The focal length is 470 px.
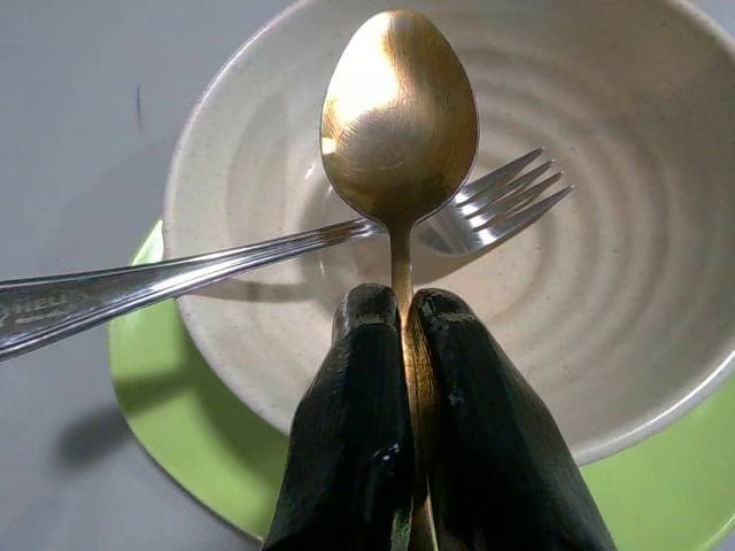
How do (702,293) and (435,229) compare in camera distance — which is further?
(435,229)

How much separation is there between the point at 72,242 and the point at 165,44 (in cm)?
11.2

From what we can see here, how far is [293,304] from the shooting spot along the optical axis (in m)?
0.148

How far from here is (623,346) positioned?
119mm

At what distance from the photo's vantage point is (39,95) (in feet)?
0.770

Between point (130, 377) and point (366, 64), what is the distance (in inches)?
5.13

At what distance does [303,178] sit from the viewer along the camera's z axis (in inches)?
6.20

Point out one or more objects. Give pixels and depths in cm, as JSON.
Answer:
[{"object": "cream bowl", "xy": [643, 230], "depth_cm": 13.1}, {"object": "gold spoon", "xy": [400, 108], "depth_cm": 12.4}, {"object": "silver fork", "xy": [206, 269], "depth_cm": 12.5}]

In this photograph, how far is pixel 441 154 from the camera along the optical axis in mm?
124

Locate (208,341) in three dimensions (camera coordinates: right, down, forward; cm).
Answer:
(-4.0, 1.8, 11.7)

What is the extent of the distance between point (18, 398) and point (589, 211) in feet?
0.688

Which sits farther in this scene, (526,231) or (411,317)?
(526,231)

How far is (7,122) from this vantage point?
0.758ft

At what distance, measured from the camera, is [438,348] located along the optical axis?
7.5 cm

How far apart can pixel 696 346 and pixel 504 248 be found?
64mm

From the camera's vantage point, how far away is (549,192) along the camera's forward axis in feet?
0.493

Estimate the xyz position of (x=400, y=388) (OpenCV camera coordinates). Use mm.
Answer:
(5, 17, 68)

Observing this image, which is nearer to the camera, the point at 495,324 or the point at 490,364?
the point at 490,364
